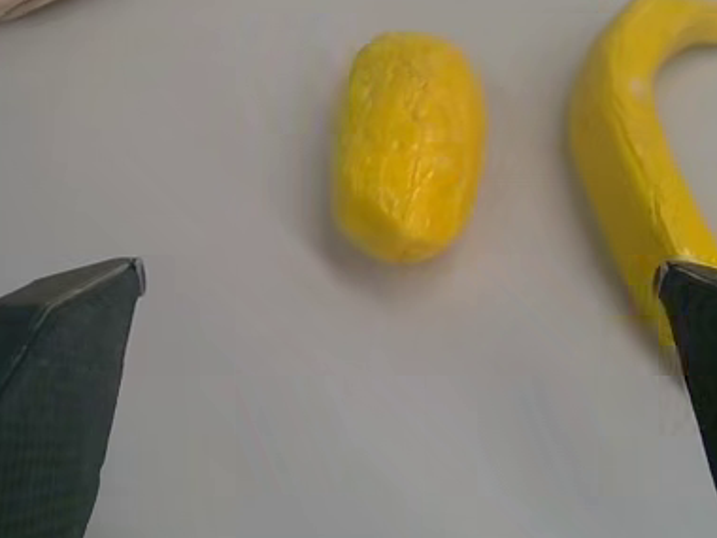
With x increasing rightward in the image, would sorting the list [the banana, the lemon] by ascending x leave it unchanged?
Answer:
no
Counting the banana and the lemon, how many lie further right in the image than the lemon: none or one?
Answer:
one
